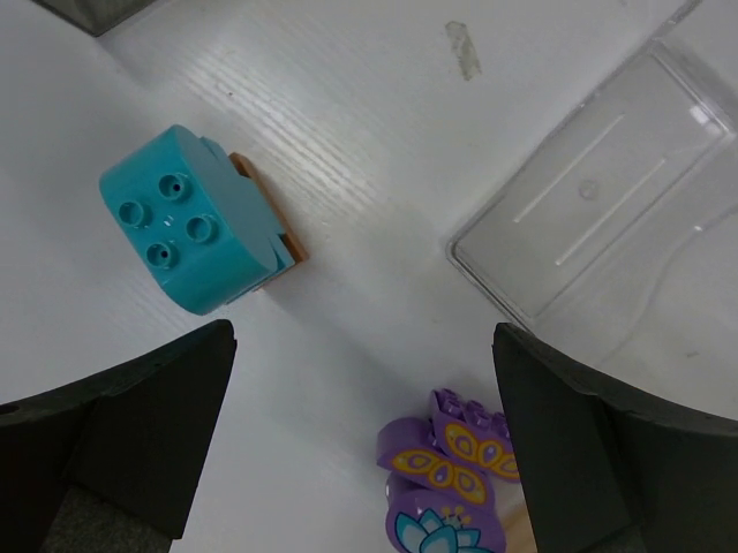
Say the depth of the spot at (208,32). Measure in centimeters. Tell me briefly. Somewhere near 23.3 centimetres.
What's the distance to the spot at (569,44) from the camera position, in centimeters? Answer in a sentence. The spot at (569,44) sits about 22.9 centimetres away.
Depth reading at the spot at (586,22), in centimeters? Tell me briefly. 22.8 centimetres from the camera.
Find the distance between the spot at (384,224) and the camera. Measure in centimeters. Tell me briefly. Estimated at 24.1 centimetres.
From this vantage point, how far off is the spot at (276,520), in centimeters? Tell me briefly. About 25.9 centimetres from the camera.
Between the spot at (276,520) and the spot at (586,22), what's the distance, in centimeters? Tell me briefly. Best guess: 31.8 centimetres.
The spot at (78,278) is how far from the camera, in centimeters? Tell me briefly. 24.7 centimetres, roughly.
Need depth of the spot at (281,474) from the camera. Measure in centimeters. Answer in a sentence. That's 25.6 centimetres.
